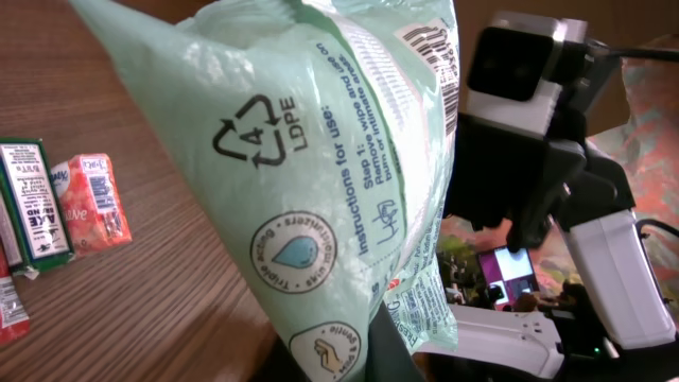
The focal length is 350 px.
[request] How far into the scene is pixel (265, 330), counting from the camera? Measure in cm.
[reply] Roughly 46.5 cm
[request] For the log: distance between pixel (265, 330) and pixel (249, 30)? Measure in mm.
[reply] Roughly 459 mm
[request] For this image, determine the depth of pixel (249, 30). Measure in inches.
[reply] Roughly 2.8 in
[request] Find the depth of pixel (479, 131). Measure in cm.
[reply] Roughly 21.3 cm
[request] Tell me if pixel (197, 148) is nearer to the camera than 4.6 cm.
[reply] No
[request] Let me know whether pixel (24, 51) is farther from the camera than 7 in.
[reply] Yes
